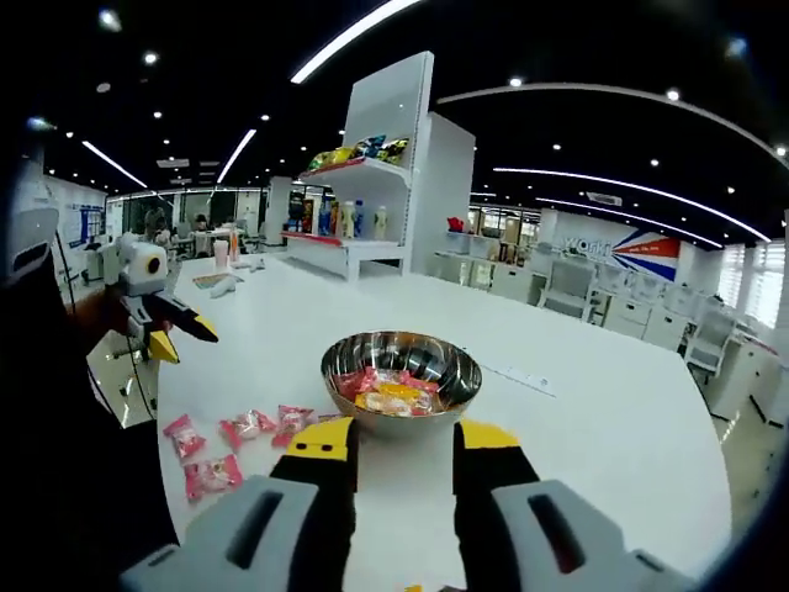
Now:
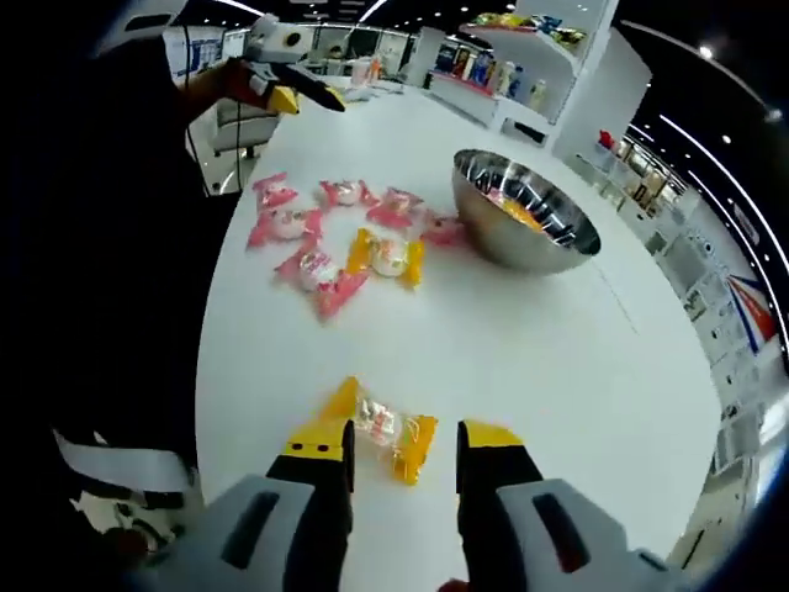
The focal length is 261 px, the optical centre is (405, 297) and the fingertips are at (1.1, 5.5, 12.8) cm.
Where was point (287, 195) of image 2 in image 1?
[198, 443]
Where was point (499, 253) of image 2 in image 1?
[390, 434]
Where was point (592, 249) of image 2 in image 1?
[474, 389]
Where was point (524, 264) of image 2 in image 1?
[418, 436]
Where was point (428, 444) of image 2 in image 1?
out of view
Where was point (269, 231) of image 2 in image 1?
[200, 486]
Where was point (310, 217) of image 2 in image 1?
[227, 465]
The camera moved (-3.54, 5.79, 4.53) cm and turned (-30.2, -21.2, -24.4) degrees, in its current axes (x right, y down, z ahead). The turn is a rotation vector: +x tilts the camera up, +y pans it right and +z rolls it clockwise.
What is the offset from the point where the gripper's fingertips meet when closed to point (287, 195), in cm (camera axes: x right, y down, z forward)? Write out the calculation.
Same point in image 1: (198, 443)
Lens distortion: too large to triangulate
Estimated depth ≈ 26.7 cm
Right of the camera ≈ -13.8 cm
Down from the camera ≈ -11.9 cm
Offset = (right, down, depth) - fingertips = (-13.8, -11.9, 26.7) - (1.1, 5.5, 12.8) = (-14.9, -17.4, 13.9) cm
Would the fingertips close on that exact spot? no
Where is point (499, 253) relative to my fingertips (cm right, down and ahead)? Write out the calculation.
Same point in image 1: (390, 434)
Lens distortion: too large to triangulate
Estimated depth ≈ 25.0 cm
Right of the camera ≈ 9.5 cm
Down from the camera ≈ -4.4 cm
Offset = (right, down, depth) - fingertips = (9.5, -4.4, 25.0) - (1.1, 5.5, 12.8) = (8.4, -9.9, 12.2) cm
Would the fingertips close on that exact spot? no
